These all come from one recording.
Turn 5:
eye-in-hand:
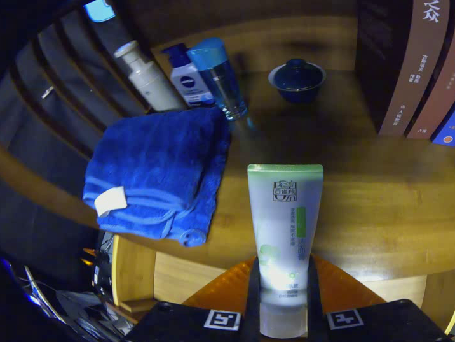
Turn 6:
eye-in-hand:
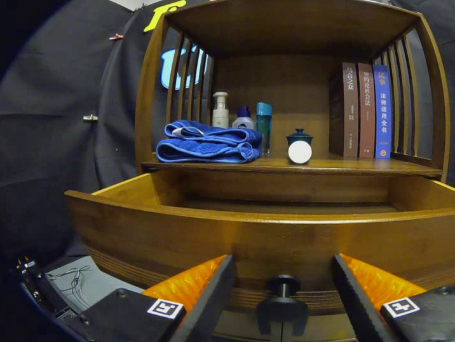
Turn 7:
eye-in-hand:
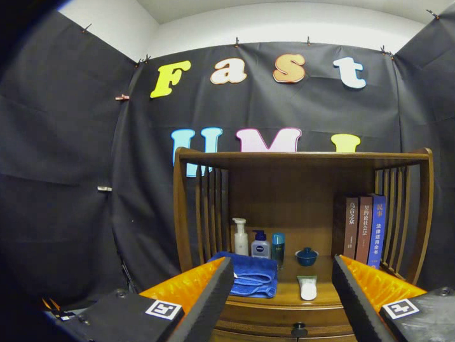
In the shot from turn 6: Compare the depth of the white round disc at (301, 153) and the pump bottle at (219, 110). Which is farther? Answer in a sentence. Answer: Out of the white round disc at (301, 153) and the pump bottle at (219, 110), the one further from the camera is the pump bottle.
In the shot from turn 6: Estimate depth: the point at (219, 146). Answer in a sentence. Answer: The range from the camera to the point at (219, 146) is 34.5 centimetres.
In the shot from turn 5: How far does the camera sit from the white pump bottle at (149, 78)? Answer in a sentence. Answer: The distance between the camera and the white pump bottle at (149, 78) comes out to 26.0 centimetres.
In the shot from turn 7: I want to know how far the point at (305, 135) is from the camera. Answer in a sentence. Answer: The point at (305, 135) lies at roughly 104.2 centimetres from the camera.
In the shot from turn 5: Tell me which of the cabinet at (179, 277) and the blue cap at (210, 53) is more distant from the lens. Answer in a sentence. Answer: Comparing the cabinet at (179, 277) with the blue cap at (210, 53), the object at greater depth is the cabinet.
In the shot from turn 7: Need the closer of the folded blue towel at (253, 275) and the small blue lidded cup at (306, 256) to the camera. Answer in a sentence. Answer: Looking at the folded blue towel at (253, 275) and the small blue lidded cup at (306, 256), what sits nearer the lens is the folded blue towel.
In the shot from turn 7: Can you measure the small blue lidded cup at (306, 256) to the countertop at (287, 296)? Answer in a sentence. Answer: Measured point to point, the small blue lidded cup at (306, 256) and the countertop at (287, 296) are 19.4 centimetres apart.
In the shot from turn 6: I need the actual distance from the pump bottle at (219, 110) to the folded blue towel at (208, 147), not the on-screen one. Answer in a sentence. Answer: The real-world distance between the pump bottle at (219, 110) and the folded blue towel at (208, 147) is approximately 22.7 centimetres.
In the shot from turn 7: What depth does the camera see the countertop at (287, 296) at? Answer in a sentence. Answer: The z-distance from the camera to the countertop at (287, 296) is 40.1 centimetres.
